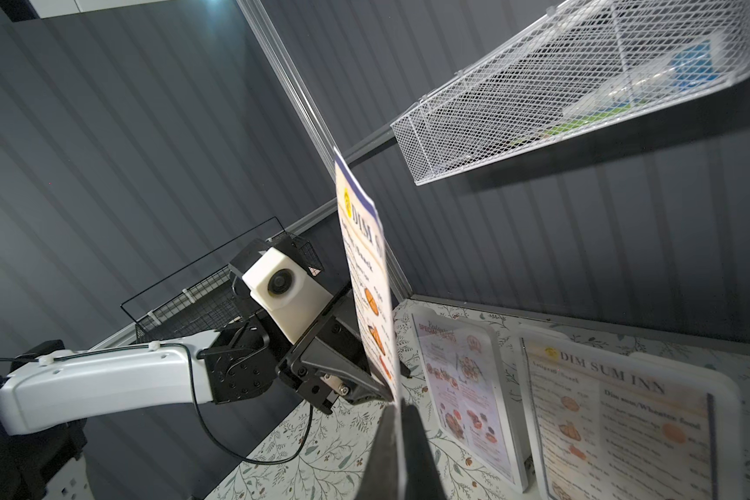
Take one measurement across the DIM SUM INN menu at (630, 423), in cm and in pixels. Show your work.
Actual span ≈ 18.0 cm
Edge pixels: (528, 423), (740, 423)
Span in pixels = 740 - 528 = 212 px
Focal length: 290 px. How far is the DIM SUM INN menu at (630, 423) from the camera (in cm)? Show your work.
Distance from the camera = focal length × actual span / span in pixels = 290 × 18.0 / 212 = 24.6 cm
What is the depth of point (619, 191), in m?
0.429
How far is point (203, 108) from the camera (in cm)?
69.6
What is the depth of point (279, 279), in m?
0.215
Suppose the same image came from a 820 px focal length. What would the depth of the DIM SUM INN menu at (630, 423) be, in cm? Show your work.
Distance from the camera = focal length × actual span / span in pixels = 820 × 18.0 / 212 = 69.6 cm
